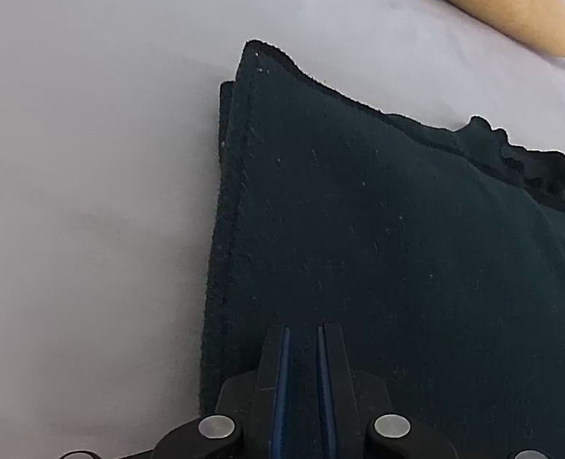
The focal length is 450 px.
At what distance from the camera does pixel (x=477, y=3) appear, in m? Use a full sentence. Relative to the camera, pixel (x=477, y=3) sits at a depth of 0.614 m.
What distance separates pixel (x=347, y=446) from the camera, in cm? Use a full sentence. Pixel (x=347, y=446) is at a depth of 7.5 cm.
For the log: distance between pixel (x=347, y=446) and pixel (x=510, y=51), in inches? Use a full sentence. The segment joining pixel (x=347, y=446) and pixel (x=510, y=51) has a length of 28.2 in.
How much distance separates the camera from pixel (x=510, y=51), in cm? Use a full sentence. From the lens, pixel (x=510, y=51) is about 61.6 cm away.
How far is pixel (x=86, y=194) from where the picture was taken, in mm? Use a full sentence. The camera sees pixel (x=86, y=194) at a depth of 175 mm.
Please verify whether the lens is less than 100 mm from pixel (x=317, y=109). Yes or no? no
